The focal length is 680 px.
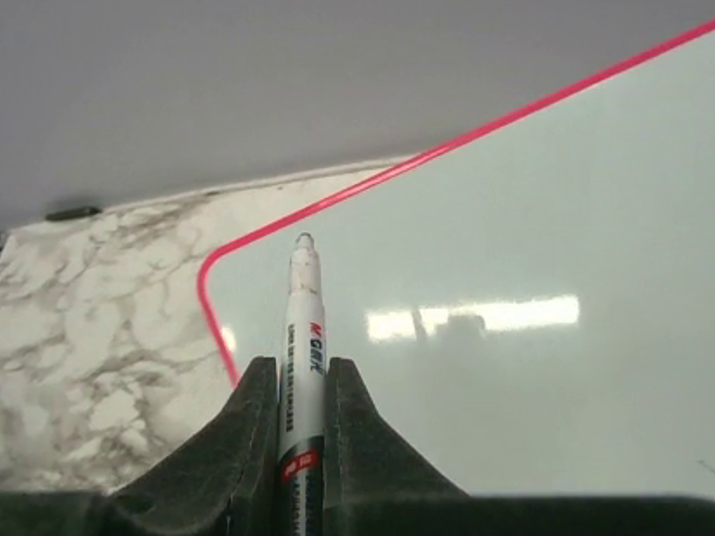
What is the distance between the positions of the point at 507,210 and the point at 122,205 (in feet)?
1.80

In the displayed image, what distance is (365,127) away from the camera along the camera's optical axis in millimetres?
655

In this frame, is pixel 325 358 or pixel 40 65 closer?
pixel 325 358

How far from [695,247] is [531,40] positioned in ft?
0.76

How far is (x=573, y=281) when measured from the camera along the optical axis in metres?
0.40

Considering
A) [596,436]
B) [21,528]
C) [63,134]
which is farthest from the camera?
[63,134]

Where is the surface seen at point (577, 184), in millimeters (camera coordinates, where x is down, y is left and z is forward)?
(-49, -129, 406)

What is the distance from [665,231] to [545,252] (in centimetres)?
7.0

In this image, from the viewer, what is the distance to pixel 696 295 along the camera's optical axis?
39.3cm

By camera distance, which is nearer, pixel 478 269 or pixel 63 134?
pixel 478 269

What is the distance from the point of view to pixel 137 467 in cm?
60.6

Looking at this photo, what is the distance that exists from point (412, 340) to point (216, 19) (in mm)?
327

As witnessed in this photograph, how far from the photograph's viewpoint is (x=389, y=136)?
2.169 feet

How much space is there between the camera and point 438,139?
65.9 cm

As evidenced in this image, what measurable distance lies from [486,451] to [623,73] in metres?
0.24

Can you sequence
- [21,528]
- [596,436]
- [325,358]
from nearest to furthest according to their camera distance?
[21,528], [325,358], [596,436]

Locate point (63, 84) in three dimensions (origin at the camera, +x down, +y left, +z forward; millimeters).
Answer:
(-176, 281, 644)

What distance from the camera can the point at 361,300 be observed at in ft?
1.33

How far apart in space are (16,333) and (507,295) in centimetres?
60.2

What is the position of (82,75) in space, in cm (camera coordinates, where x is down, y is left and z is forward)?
(-17.9, 25.6, 62.9)

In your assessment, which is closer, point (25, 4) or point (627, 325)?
point (627, 325)

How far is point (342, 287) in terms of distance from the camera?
0.41 metres

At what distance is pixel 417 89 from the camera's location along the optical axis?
1.981ft
